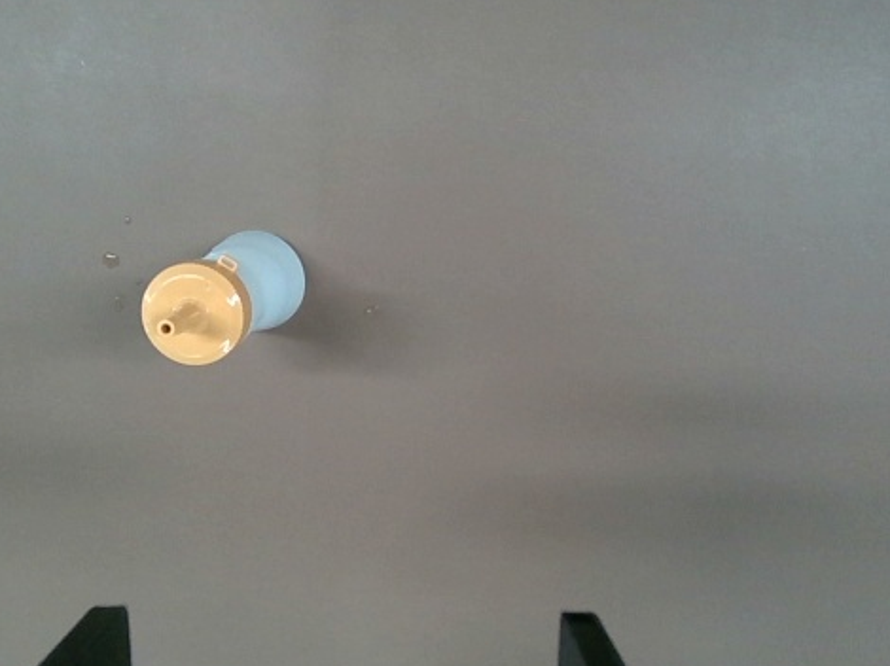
[INFO] Wrist image vertical direction from the gripper axis for the sauce bottle at (x=220, y=296): up
[INFO] end effector approach distance the sauce bottle at (x=220, y=296): 22 cm
[INFO] end effector lateral offset to the sauce bottle at (x=220, y=296): left: 8 cm
